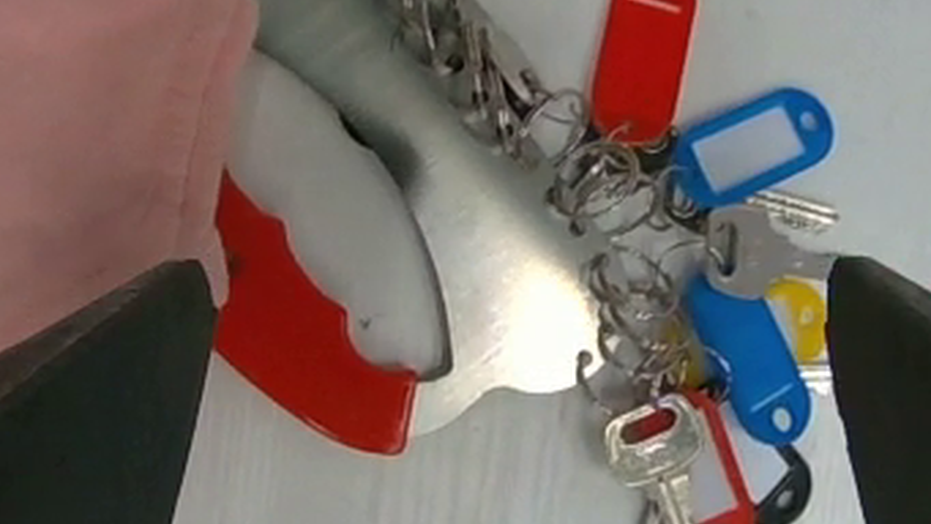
From the camera's perspective, should a hand pushing the blue tag located at (776, 135) sideways away from the gripper start on its left or right side?

left

For someone facing the lens head-on, which arm, right or left, could reach the red-tagged key located at (642, 50) without crossing their body?

left

